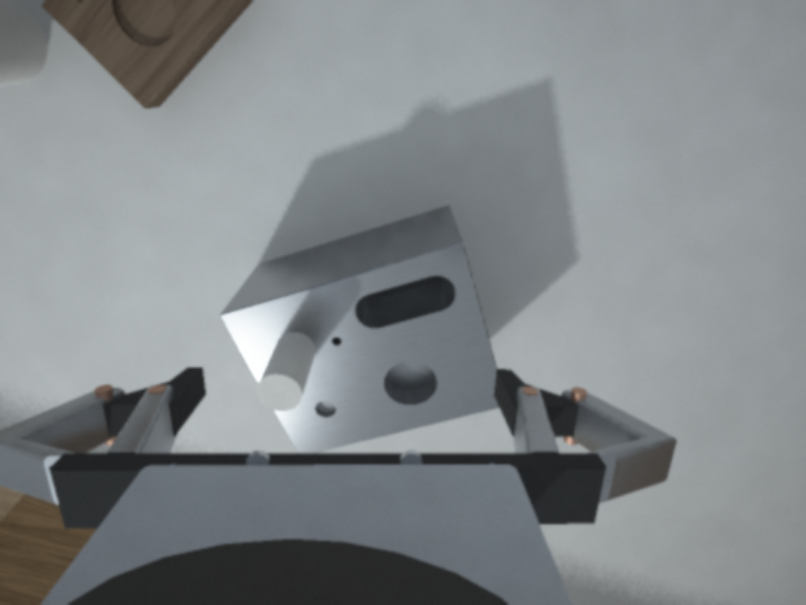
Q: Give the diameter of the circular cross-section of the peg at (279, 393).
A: about 2.1 centimeters
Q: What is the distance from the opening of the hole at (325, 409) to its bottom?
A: about 0.4 centimeters
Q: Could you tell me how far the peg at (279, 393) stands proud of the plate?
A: about 3.8 centimeters
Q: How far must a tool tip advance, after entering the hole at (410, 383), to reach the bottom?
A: about 1.4 centimeters
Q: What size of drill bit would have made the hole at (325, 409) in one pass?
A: about 1.2 centimeters
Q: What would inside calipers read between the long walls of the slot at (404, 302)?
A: about 2.1 centimeters
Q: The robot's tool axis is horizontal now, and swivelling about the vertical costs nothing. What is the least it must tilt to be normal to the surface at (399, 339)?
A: about 90°
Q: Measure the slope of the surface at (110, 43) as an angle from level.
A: about 0°
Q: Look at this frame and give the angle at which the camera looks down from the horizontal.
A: about 63°
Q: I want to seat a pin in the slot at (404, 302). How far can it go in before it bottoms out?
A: about 3.7 centimeters
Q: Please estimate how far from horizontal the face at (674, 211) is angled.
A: about 0°
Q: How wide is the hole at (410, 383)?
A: about 3.0 centimeters
